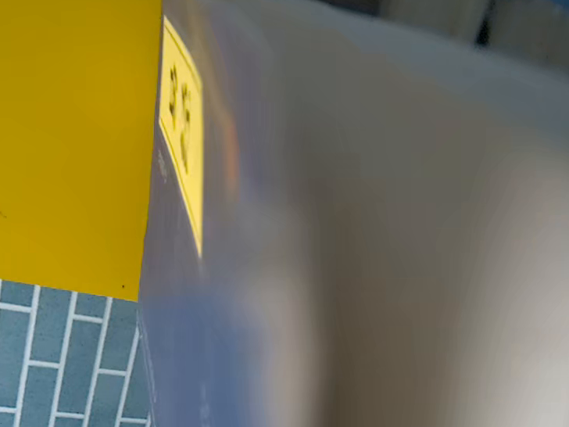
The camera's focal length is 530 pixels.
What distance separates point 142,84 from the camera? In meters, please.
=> around 0.247m
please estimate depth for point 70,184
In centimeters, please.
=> around 24.4cm
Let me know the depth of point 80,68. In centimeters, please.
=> around 23.5cm
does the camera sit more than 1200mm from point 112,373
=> no
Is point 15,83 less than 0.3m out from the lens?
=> yes
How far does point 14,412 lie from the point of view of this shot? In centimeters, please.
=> around 58.1cm
